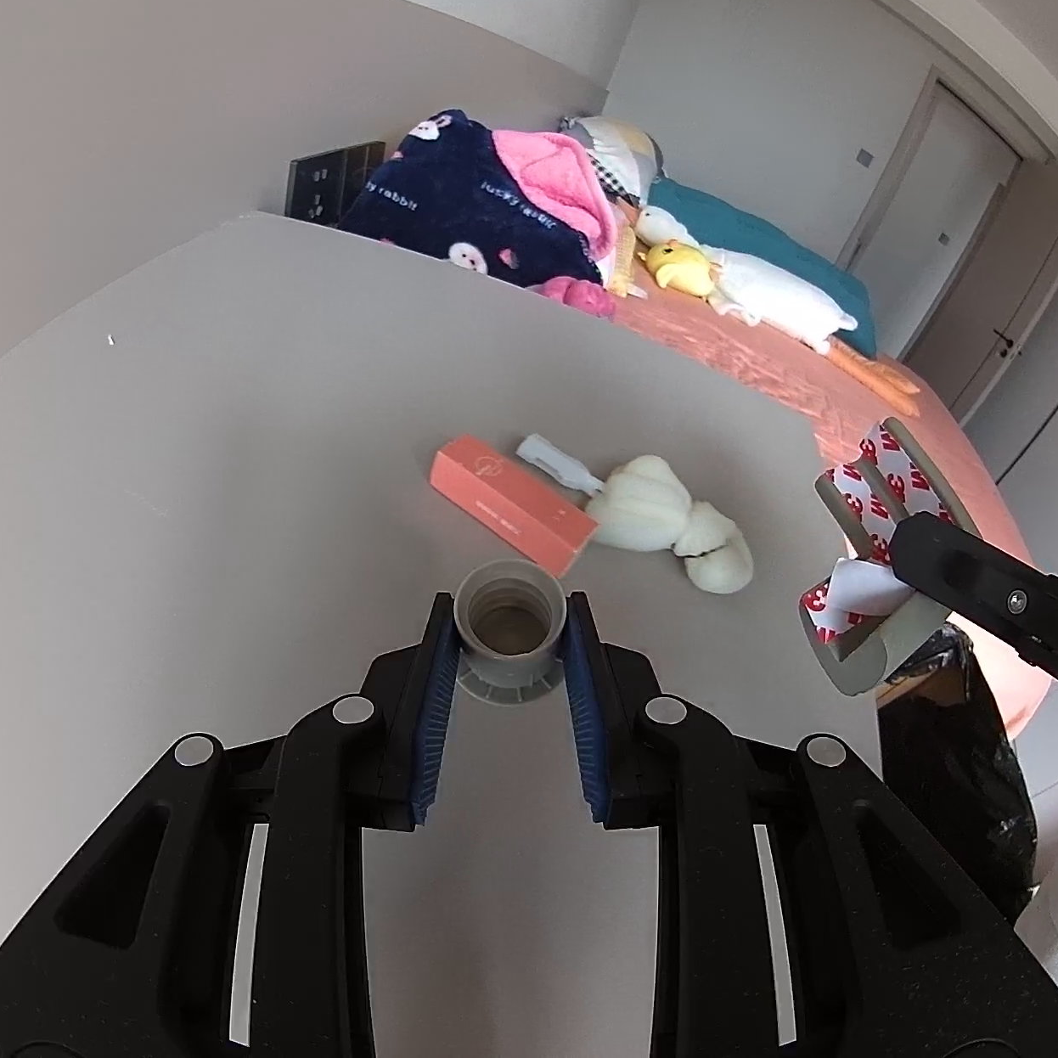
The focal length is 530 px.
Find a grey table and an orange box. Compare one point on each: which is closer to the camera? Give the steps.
Grey table: pixel (171, 498), depth ≈ 16.7 cm
Orange box: pixel (506, 498), depth ≈ 18.9 cm
Depths: 16.7 < 18.9
Closer to the camera: grey table
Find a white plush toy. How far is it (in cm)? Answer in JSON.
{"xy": [669, 520], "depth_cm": 20.0}
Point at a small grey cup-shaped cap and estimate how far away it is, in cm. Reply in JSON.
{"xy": [508, 626], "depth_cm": 12.0}
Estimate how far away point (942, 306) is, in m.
2.306
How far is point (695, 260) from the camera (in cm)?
126.9
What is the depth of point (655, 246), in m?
1.321
